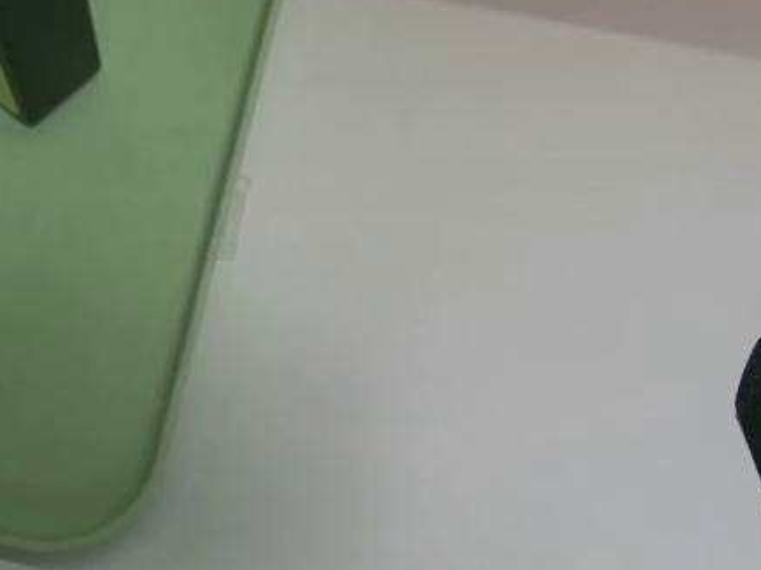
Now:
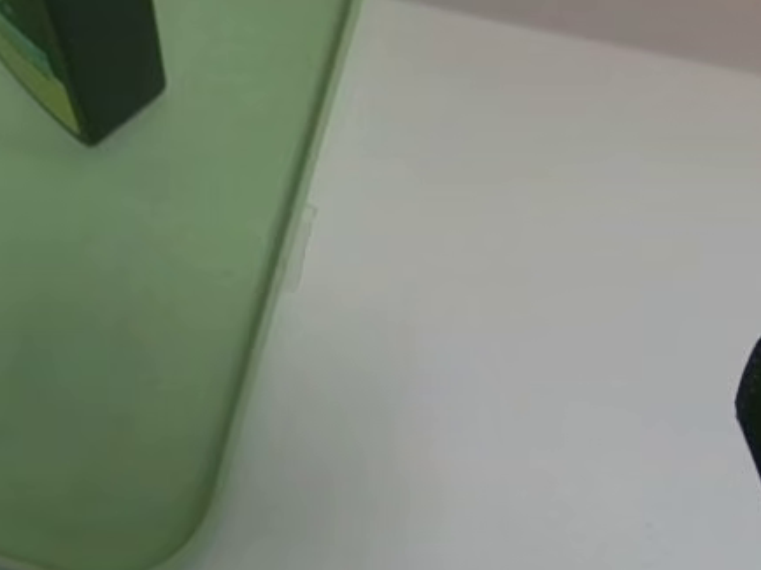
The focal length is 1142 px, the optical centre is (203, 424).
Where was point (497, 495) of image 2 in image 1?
[431, 448]
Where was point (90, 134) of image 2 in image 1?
[29, 114]
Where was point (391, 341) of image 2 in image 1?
[326, 304]
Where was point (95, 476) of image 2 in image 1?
[44, 443]
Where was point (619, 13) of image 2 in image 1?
out of view
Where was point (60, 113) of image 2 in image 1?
out of view
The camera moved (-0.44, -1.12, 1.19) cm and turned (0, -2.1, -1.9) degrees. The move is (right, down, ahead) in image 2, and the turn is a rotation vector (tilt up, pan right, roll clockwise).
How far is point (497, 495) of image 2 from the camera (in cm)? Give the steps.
Same point in image 1: (431, 448)
Lens distortion: small
Without the rotation = (431, 448) rotated by (0, 2.1, 1.9) degrees = (474, 456)
Parallax in y = 456 - 495 = -39 px
Pixels from centre = 456 - 424 = 32 px
Depth = (focal length · move down - pixels from centre · move ahead) / parallax = (1142 · (-1.12) - 32 · 1.19) / (-39) = (-1279.04 - 38.08) / (-39) = -1317.12 / (-39) = 33.8 cm
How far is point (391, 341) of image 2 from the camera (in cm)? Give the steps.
Same point in image 1: (326, 304)
Lens distortion: small
Without the rotation = (326, 304) rotated by (0, 2.1, 1.9) degrees = (372, 308)
Parallax in y = 308 - 341 = -33 px
Pixels from centre = 308 - 424 = -116 px
Depth = (focal length · move down - pixels from centre · move ahead) / parallax = (1142 · (-1.12) - (-116) · 1.19) / (-33) = (-1279.04 - (-138.04)) / (-33) = -1141 / (-33) = 34.6 cm
